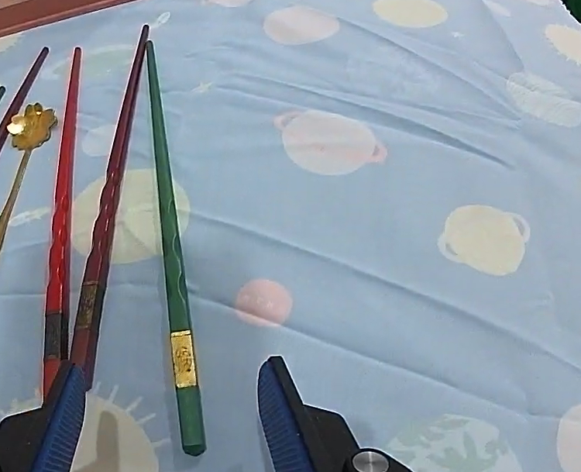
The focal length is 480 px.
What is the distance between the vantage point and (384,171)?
206 millimetres

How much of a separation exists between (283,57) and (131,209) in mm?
130

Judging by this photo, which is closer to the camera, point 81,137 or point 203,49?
point 81,137

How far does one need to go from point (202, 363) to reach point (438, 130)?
0.507ft

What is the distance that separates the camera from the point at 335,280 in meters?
0.172

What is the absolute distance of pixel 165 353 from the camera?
0.154m

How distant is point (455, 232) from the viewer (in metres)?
0.186

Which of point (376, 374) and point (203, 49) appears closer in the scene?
point (376, 374)

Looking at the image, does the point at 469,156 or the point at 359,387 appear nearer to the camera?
the point at 359,387

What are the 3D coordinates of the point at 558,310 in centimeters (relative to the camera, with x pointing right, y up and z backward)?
(10.6, -2.7, -16.5)

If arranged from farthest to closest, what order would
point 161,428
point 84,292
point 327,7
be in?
point 327,7
point 84,292
point 161,428

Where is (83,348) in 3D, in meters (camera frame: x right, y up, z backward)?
(-0.069, -0.038, -0.148)

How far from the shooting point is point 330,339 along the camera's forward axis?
0.158 m

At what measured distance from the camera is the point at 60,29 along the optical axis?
1.001 feet

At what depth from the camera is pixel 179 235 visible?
18.3cm

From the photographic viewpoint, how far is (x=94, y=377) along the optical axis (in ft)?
0.482

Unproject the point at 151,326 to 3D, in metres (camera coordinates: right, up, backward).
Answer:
(-0.048, -0.032, -0.159)

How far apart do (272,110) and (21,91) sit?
0.156m

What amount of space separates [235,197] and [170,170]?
0.112 feet

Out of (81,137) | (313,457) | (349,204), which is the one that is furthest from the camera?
(81,137)

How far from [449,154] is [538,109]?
0.079 metres

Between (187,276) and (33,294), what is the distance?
6.2 cm

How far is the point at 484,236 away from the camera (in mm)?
185
